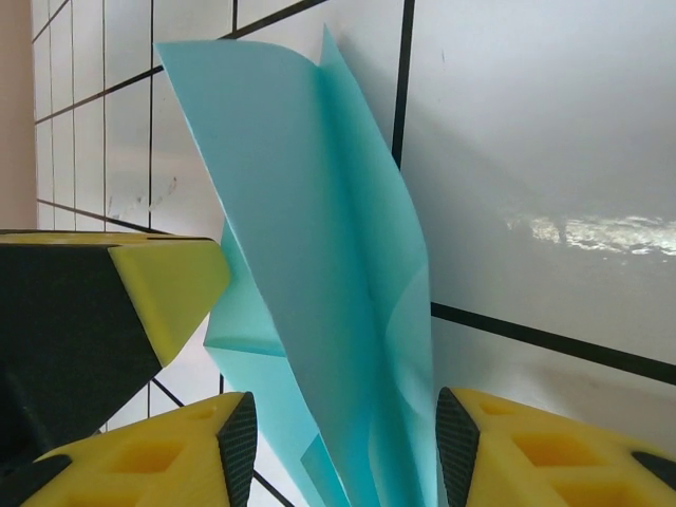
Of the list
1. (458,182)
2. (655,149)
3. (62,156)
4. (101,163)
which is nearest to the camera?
(655,149)

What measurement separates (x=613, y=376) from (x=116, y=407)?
0.12 m

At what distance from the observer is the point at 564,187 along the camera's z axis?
9.4 cm

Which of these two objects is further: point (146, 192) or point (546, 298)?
point (146, 192)

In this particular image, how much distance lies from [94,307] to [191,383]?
15.0cm

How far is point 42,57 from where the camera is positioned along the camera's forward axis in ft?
1.62

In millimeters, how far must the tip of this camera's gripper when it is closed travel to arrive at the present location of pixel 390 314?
37

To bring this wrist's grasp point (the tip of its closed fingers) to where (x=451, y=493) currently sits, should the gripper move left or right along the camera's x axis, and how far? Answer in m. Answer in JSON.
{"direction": "right", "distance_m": 0.022}

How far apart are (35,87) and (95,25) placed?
278 mm

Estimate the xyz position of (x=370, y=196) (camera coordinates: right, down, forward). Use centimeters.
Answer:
(1.0, -1.8, 12.5)

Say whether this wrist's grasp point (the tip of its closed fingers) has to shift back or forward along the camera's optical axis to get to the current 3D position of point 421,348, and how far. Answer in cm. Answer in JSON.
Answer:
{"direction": "forward", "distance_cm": 2.2}

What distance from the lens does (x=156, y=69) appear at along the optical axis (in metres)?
0.25

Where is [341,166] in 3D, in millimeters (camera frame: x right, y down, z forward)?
(1, -29, 131)

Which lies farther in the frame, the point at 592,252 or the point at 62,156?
the point at 62,156

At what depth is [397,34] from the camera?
0.12 m

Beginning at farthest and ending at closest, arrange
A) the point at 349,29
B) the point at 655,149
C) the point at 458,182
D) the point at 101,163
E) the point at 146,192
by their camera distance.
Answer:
the point at 101,163, the point at 146,192, the point at 349,29, the point at 458,182, the point at 655,149

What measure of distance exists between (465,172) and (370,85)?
1.81 inches

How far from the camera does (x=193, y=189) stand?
0.740 ft

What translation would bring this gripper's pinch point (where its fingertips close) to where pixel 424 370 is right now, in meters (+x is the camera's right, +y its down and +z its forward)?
(0.022, -0.004, 0.021)

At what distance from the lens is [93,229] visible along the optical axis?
0.37 metres

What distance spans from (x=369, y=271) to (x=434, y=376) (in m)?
0.04

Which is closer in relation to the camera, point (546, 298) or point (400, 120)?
point (546, 298)

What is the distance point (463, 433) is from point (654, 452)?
29mm

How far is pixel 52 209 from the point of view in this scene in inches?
19.58

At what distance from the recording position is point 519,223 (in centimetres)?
10.2

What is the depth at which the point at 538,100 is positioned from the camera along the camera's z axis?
0.10m

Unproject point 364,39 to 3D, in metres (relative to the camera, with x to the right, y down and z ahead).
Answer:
(0.009, -0.071, 0.134)
